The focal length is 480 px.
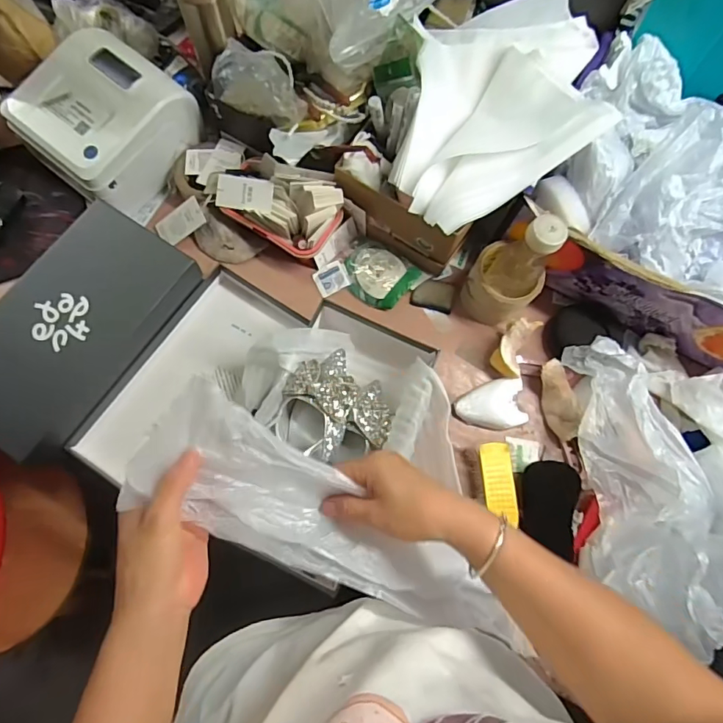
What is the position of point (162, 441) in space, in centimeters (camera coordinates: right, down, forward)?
(-14.8, 5.9, 35.1)

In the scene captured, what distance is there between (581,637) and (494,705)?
9.6 cm

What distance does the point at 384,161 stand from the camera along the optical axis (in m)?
0.622

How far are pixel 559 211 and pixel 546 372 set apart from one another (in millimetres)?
201

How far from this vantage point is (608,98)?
592mm

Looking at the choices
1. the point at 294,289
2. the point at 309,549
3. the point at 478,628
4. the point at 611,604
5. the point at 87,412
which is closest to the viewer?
the point at 611,604

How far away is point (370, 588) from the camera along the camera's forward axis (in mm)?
414

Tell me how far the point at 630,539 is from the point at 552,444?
134 millimetres

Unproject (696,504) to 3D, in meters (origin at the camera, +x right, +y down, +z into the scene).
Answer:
(0.370, 0.157, 0.551)

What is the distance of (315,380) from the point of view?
549 millimetres

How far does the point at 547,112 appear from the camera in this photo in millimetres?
576

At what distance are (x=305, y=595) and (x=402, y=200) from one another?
0.472 metres

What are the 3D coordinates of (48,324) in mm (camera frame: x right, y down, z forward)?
(-370, -44, 550)

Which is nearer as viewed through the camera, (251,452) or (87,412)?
(251,452)

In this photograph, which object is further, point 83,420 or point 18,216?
point 18,216

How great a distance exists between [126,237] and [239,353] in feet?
0.663

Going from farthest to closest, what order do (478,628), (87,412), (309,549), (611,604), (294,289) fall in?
(294,289)
(87,412)
(478,628)
(309,549)
(611,604)

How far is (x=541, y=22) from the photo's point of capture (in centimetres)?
63.0

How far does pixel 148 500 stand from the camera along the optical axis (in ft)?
1.144

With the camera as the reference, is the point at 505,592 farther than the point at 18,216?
No

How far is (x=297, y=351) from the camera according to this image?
555 mm

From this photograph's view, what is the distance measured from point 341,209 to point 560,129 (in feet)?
0.918

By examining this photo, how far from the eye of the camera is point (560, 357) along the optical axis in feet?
2.104
